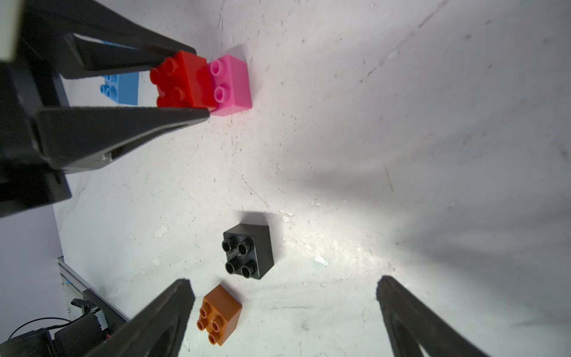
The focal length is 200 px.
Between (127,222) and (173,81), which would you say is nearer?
(173,81)

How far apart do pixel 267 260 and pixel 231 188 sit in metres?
0.064

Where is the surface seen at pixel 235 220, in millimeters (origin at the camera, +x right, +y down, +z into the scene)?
(-40, 38, 177)

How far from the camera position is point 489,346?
0.328 ft

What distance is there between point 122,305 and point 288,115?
42.6 cm

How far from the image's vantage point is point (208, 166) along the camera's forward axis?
18.5cm

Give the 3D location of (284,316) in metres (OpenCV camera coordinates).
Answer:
(0.002, 0.109, 0.164)

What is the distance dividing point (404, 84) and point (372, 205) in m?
0.062

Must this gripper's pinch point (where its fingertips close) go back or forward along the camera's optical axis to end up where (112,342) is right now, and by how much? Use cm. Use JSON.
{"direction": "back", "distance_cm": 3.4}

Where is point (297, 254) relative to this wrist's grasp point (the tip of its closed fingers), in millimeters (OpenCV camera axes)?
(11, 5, 54)

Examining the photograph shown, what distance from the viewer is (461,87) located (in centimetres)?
9.2

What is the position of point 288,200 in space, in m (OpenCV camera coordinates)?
(0.005, 0.018, 0.147)

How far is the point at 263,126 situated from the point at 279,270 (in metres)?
0.106

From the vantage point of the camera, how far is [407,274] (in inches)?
4.49

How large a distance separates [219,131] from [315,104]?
0.087 meters

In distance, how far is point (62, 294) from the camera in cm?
57.2

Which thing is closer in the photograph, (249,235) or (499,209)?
(499,209)

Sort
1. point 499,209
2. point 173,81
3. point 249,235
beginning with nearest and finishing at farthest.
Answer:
point 499,209, point 173,81, point 249,235

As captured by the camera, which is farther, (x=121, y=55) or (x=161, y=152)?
(x=161, y=152)

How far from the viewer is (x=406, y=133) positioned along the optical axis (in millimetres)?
105

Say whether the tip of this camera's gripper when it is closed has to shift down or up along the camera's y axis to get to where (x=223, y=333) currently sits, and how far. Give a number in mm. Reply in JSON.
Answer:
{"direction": "down", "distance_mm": 80}

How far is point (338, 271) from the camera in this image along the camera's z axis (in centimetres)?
13.5

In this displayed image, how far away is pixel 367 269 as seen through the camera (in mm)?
125

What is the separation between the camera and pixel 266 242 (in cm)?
15.5

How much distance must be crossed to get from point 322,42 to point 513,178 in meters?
0.113

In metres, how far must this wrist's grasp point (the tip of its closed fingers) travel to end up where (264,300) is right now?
0.094

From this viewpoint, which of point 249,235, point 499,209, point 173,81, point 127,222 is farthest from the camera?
point 127,222
